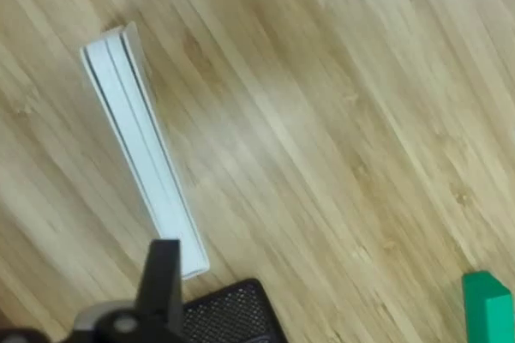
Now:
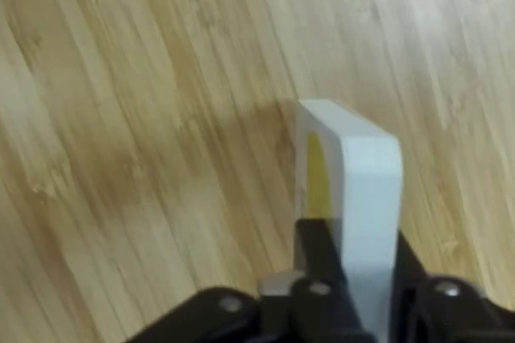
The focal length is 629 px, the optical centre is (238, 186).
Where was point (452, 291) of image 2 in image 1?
on the gripper
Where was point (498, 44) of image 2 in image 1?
out of view
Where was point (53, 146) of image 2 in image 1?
[21, 77]
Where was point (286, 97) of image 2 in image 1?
[182, 5]
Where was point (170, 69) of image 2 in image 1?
[88, 3]
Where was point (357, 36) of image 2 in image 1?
out of view
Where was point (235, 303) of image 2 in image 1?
on the gripper
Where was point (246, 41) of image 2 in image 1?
out of view
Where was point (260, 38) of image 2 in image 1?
out of view
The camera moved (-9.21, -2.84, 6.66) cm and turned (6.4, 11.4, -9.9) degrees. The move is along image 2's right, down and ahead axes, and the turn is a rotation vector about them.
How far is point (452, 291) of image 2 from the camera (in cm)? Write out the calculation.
In image 1: it moves with the camera, so can't triangulate
Estimated depth ≈ 12.7 cm
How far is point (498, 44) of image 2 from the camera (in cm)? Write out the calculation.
In image 1: out of view, so can't triangulate
Estimated depth ≈ 24.9 cm
